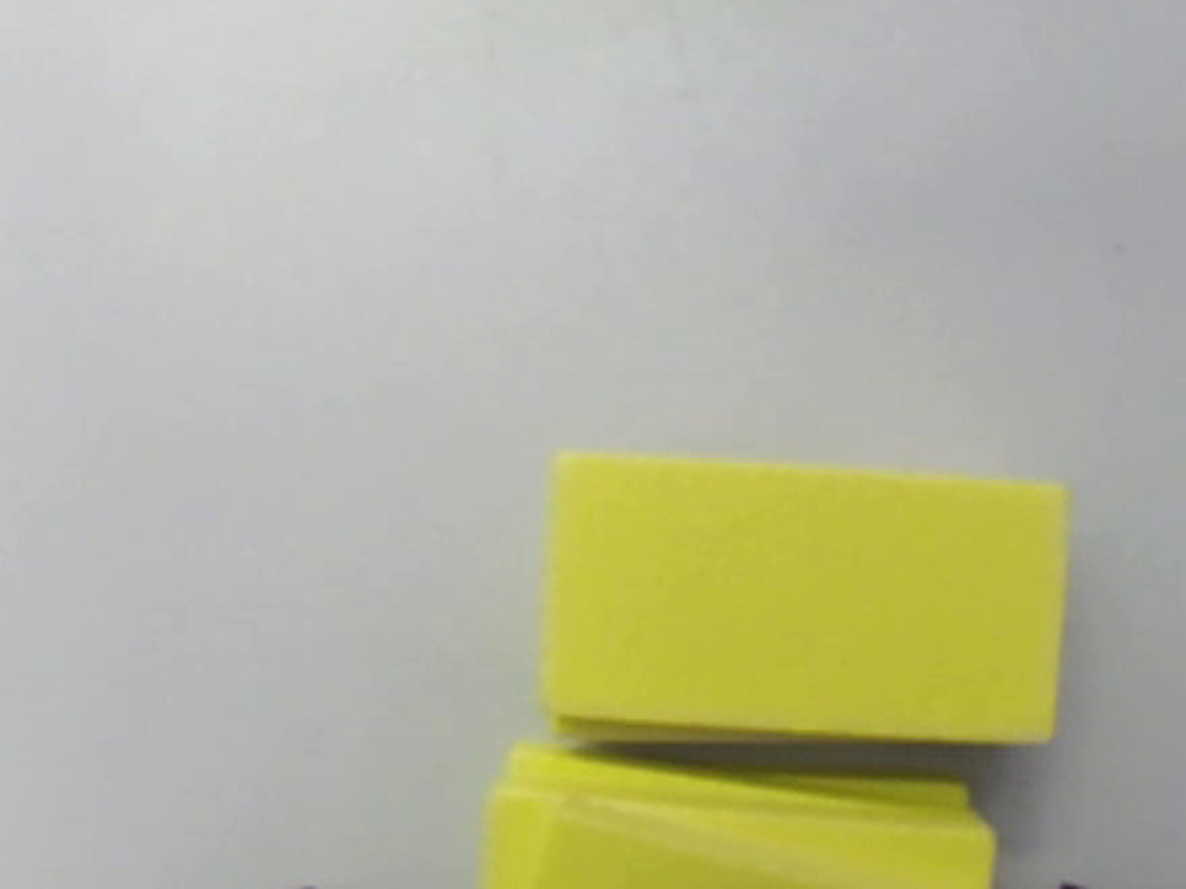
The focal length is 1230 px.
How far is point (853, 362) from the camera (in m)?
0.111
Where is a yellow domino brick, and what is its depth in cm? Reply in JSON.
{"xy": [774, 596], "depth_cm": 9.7}
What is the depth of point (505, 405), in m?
0.113
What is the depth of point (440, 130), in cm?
11.1
